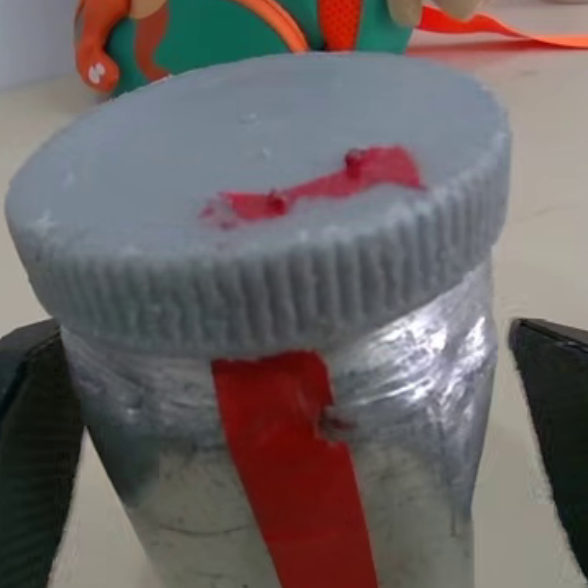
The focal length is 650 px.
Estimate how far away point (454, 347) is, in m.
0.063
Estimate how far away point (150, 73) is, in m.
0.386
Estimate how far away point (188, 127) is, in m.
0.074
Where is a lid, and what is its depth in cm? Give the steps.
Pixel: (204, 219)
Endpoints: (13, 239), (508, 174)
Size in pixels = sqrt((508 - 13)^2 + (239 - 174)^2) = 499 px
Actual size ≈ 4.8 cm
Depth = focal length * actual size / size in pixels = 650 * 4.8 / 499 = 6.3 cm
